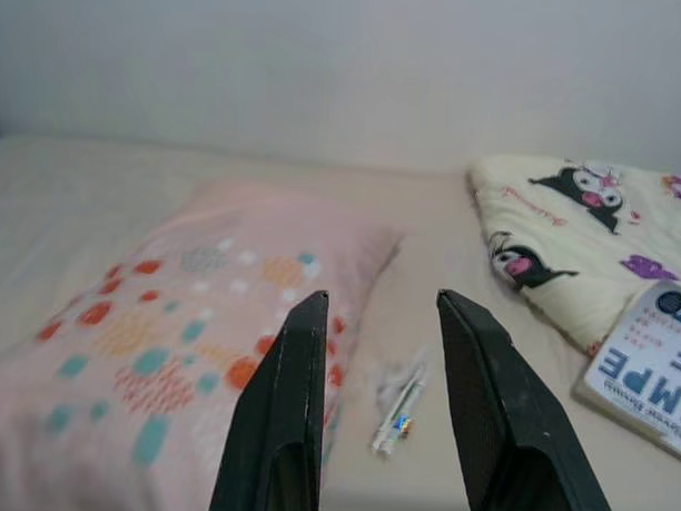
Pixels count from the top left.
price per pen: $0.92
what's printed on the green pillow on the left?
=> the pillow is pink, with colorful spots
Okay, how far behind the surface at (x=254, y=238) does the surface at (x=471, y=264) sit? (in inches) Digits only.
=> 9.1
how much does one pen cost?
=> one pen costs $0.92.
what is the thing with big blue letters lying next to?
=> the folded cream cloth with cartoon characters
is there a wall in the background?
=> yes, there's a plain pale wall at the back.
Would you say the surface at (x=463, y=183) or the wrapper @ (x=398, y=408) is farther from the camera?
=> surface at (x=463, y=183)
